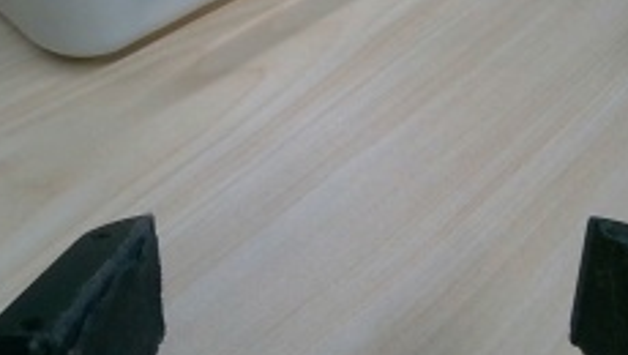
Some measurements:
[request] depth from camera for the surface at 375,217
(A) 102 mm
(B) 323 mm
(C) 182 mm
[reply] C
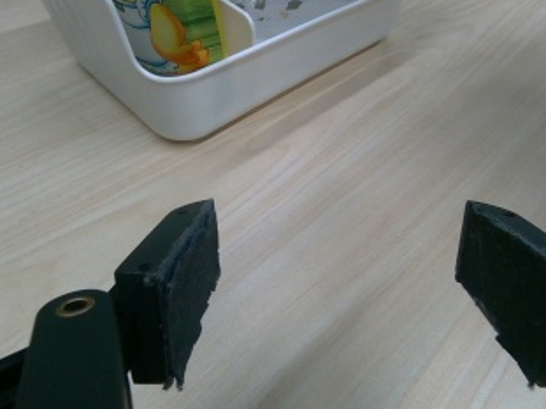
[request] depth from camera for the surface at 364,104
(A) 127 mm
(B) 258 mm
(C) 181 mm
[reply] B
